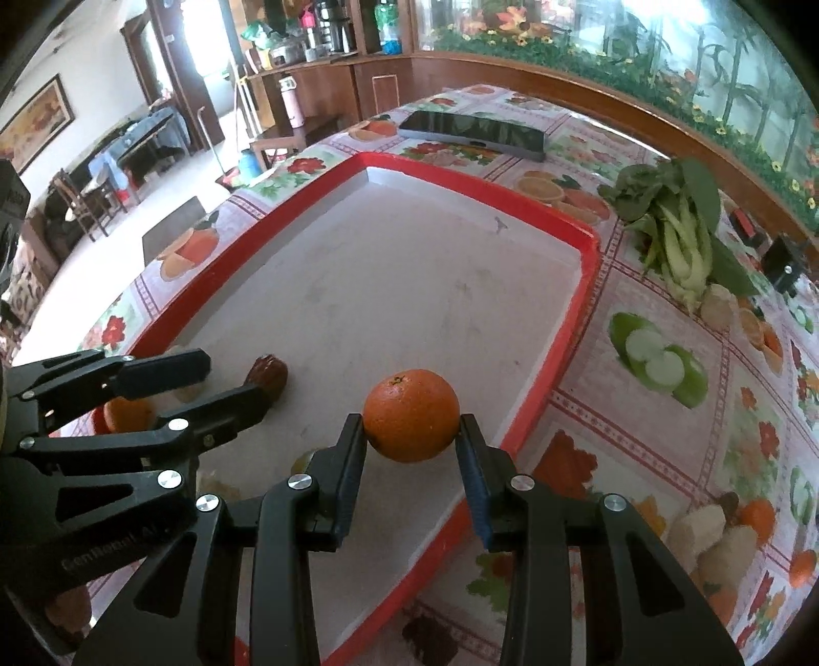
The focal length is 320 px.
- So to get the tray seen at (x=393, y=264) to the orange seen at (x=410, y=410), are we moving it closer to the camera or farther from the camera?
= closer
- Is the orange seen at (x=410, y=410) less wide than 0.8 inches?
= Nope
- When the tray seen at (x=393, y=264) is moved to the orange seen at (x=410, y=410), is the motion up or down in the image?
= down
